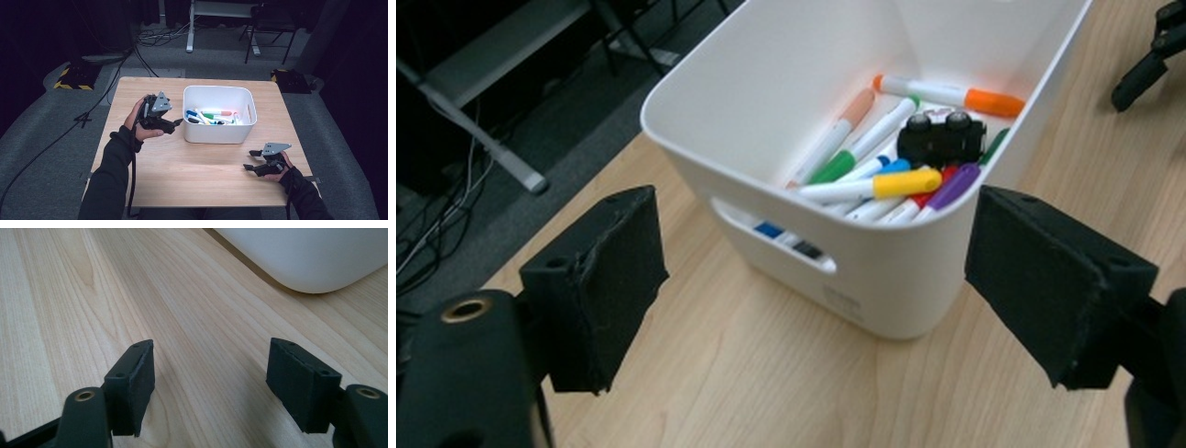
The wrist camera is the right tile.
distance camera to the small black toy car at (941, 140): 29.2 cm
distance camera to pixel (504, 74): 168.0 cm
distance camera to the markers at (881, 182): 29.4 cm
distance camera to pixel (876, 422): 23.9 cm
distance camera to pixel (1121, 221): 27.1 cm
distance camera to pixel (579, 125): 176.7 cm
